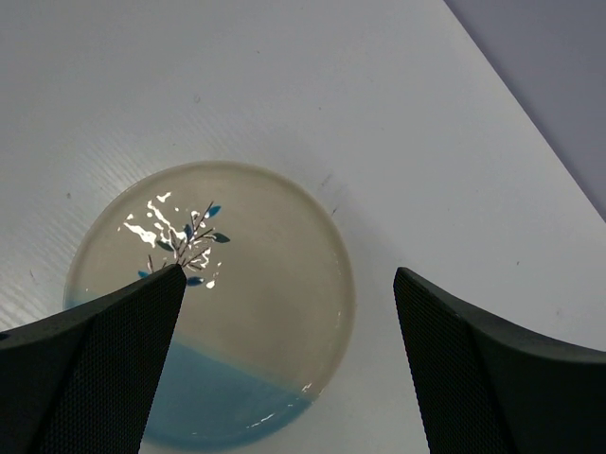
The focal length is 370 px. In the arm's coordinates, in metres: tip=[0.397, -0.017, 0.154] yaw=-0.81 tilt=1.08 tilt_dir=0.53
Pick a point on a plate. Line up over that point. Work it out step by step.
Plate: pixel (266, 321)
Going straight down, the gripper lands at: (223, 277)
Gap right in the image ≈ 0.034 m
Gap up in the image ≈ -0.032 m
Image right, in the arm's axes = (cos(yaw), sin(yaw)) = (cos(-0.81), sin(-0.81)) = (0.689, -0.724)
Image up, in the arm's axes = (-sin(yaw), cos(yaw)) = (0.724, 0.689)
Move = gap right · image right + gap up · image up = 0.034 · (0.689, -0.724) + (-0.032) · (0.724, 0.689) = (0.000, -0.047) m
Target = tip + move = (0.397, -0.017) + (0.000, -0.047) = (0.397, -0.064) m
Distance to move = √(0.000² + (-0.047)²) = 0.047 m
Lined up before moving (within 0.02 m)? 0.047 ≥ 0.02, so no
